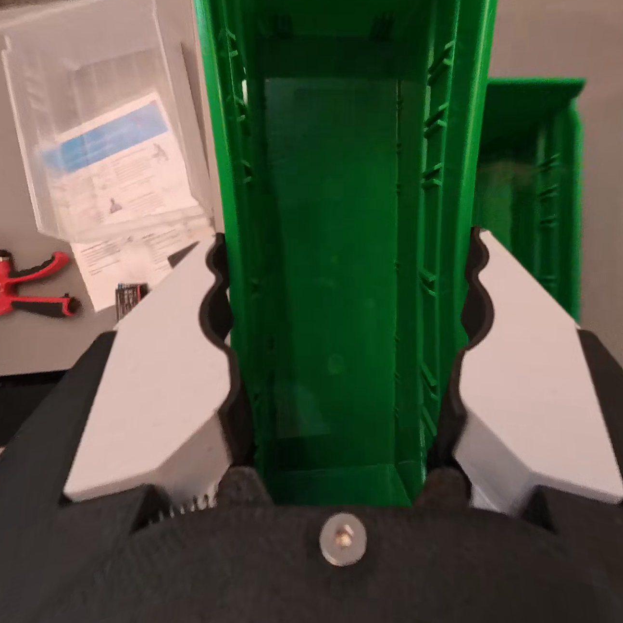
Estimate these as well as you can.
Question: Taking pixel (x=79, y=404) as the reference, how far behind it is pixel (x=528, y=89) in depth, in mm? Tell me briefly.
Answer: It's 169mm farther away.

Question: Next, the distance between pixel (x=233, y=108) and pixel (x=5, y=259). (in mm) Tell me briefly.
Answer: Estimated: 668mm.

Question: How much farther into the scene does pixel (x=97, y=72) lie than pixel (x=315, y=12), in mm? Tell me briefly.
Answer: Depth difference is 423mm.

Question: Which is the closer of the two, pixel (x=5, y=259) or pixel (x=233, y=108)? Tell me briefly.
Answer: It looks like pixel (x=233, y=108) is nearer.

